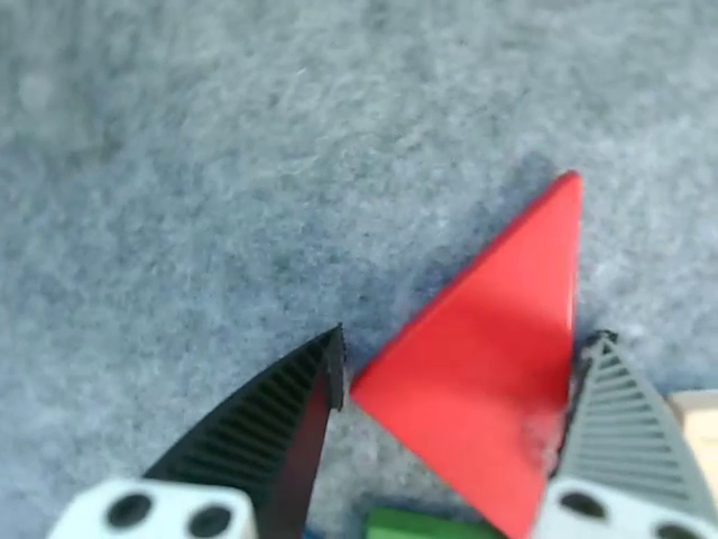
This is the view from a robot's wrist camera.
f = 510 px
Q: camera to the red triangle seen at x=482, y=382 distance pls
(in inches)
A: 4.4 in
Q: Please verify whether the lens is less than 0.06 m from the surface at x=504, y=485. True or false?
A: false
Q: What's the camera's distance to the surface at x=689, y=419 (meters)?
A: 0.107 m
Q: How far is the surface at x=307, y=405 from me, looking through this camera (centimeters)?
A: 10.0 cm
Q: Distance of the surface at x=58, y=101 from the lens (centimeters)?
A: 11.2 cm
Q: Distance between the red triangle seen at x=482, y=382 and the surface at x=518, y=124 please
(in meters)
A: 0.055 m
